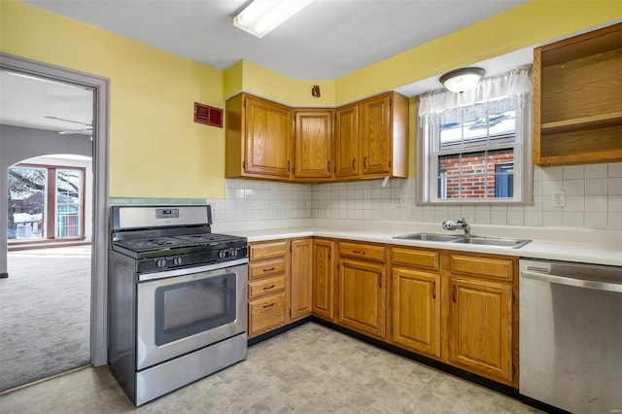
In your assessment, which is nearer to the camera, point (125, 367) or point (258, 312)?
point (125, 367)

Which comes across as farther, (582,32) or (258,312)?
(258,312)

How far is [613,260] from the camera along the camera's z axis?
5.01ft

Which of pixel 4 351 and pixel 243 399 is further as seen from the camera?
pixel 4 351

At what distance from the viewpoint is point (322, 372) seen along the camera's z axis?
217cm

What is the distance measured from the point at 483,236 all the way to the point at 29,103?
575cm

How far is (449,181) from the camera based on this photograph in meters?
2.85

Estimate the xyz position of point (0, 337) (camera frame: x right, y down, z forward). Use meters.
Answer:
(-2.71, 1.14, 2.69)

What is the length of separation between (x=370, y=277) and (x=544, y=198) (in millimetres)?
1416

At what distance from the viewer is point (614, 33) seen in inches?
71.4

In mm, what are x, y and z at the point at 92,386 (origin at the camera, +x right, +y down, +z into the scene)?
(-1424, 1170, 2012)

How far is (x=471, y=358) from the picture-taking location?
2.03 meters

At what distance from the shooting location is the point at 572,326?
5.45 ft

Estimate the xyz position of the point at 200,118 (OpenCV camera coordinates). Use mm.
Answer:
(-1021, -823, 2852)

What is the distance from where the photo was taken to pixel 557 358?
171 cm

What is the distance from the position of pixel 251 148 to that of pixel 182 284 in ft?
4.63

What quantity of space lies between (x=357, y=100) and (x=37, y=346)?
139 inches

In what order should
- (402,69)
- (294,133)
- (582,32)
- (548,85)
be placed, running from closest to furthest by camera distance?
(582,32) < (548,85) < (402,69) < (294,133)

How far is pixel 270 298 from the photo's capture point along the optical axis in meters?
2.69

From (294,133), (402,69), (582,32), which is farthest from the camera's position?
(294,133)

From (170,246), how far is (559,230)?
268 cm

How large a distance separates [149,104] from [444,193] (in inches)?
106

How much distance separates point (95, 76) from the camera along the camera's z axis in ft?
7.41
